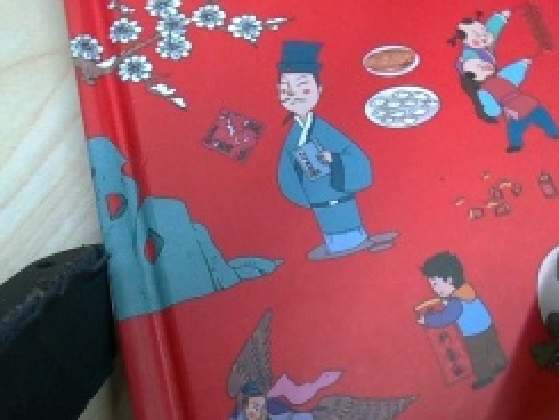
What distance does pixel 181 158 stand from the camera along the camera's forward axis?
0.328 ft

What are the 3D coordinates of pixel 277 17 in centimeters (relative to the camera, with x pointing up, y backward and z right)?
(4.3, -11.2, 0.0)

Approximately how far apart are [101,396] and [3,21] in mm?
93

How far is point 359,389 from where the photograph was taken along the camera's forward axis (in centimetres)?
8.6

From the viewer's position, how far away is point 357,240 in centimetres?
9.5

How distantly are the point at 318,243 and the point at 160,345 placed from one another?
0.034 m

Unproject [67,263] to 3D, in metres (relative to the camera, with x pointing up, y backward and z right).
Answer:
(-0.009, -0.080, -0.033)

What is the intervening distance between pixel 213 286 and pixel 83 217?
0.104 feet

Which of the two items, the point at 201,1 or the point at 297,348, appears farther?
the point at 201,1

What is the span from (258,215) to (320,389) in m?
0.034

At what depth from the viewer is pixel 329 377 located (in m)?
0.087

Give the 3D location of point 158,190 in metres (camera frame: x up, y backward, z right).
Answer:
(0.004, -0.098, -0.023)

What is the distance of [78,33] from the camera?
10.7 cm

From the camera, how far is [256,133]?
0.102 metres

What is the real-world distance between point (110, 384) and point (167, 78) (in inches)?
2.40

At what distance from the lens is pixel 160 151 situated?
100 mm

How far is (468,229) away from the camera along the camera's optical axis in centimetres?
9.6

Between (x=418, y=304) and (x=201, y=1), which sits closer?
(x=418, y=304)

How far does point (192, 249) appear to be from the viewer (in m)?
0.095

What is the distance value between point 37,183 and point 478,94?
3.83 inches
